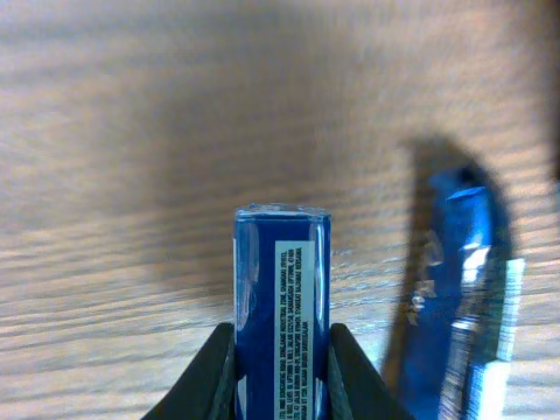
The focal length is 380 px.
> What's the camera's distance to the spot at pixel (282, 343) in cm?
7.8
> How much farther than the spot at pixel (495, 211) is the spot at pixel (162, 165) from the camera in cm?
3.3
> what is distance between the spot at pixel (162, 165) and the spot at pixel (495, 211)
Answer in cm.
11.4
